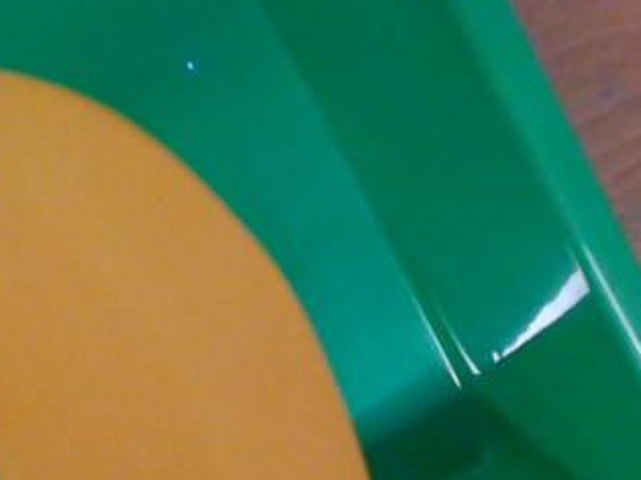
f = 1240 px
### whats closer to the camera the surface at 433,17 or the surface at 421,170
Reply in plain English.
The surface at 433,17, it seems.

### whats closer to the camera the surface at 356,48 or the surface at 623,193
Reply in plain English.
The surface at 356,48, it seems.

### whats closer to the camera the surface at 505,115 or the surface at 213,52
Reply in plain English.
The surface at 505,115, it seems.

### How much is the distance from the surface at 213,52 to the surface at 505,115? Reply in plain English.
Approximately 13.2 cm.

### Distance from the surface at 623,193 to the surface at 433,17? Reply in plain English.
I'd say 16.4 cm.

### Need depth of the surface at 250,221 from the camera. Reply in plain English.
It's about 39.0 cm away.

